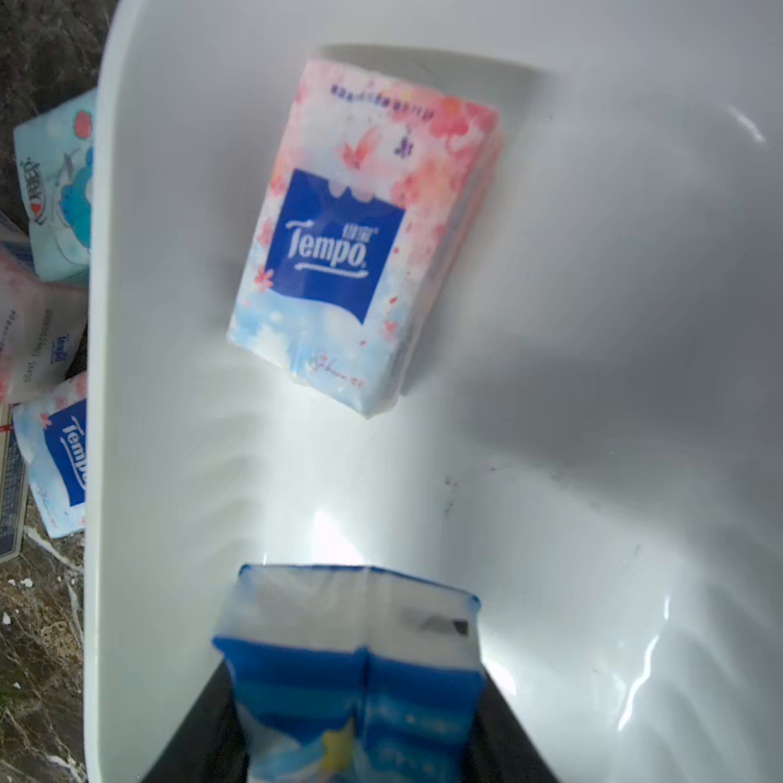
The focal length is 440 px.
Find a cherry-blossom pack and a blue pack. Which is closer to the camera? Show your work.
Cherry-blossom pack: pixel (354, 237), depth ≈ 10.9 cm
Blue pack: pixel (354, 638), depth ≈ 6.7 cm
Compare the depths: 6.7 < 10.9
Closer: blue pack
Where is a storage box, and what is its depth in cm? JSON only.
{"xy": [674, 407], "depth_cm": 11.9}
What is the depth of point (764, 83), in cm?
10.4
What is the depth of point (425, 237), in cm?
10.4
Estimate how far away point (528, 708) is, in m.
0.142
